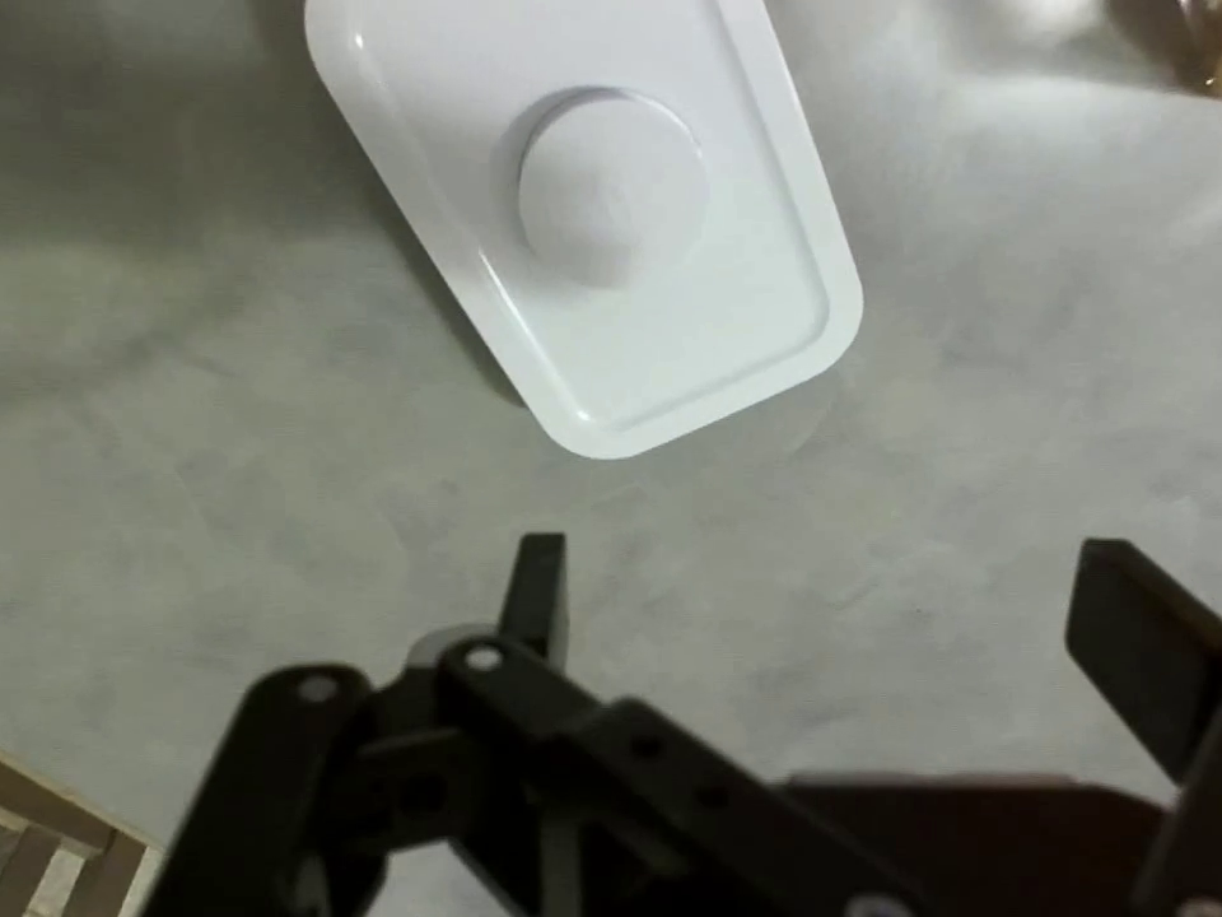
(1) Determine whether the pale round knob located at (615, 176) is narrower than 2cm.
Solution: Nope
